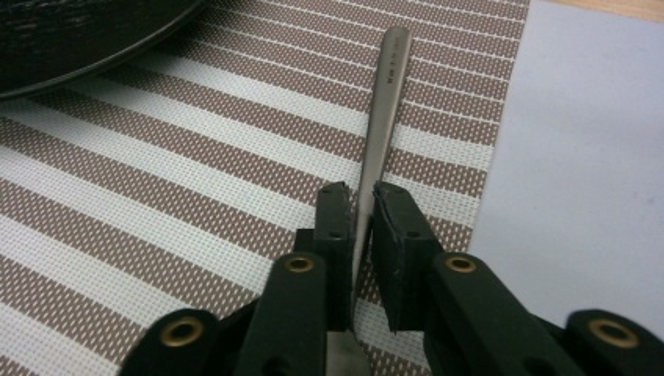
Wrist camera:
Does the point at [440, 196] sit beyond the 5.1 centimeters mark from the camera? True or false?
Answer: true
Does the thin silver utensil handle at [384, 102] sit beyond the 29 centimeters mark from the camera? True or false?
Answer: false
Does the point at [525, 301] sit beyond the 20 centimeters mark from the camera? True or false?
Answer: false
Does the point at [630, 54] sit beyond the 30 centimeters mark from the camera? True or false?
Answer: false
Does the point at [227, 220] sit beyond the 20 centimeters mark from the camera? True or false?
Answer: false
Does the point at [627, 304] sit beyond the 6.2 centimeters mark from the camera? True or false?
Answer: true
